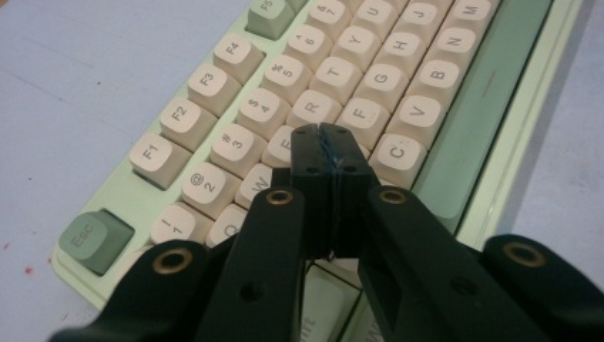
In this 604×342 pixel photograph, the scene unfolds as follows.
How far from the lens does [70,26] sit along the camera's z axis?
0.240 meters

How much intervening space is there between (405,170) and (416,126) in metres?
0.018

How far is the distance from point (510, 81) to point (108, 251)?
161mm

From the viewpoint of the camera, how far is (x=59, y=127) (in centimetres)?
19.4

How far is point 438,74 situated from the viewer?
12.0 cm

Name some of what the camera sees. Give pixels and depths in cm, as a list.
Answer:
- keyboard (398,79): 12.2 cm

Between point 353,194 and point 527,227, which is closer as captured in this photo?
point 353,194

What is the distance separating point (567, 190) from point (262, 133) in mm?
122

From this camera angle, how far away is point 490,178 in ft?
0.351

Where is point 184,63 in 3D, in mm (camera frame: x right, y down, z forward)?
(-75, -69, 196)

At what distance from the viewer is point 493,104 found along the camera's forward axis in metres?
0.112

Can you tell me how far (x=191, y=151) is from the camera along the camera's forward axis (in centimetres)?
12.9

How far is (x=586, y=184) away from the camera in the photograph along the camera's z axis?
120mm

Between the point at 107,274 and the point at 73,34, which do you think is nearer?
the point at 107,274

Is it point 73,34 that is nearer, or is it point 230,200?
point 230,200

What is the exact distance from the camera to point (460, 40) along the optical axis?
0.409 ft

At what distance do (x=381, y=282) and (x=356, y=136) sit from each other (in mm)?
59

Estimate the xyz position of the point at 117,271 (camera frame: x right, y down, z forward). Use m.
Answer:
(-0.066, 0.036, 0.109)
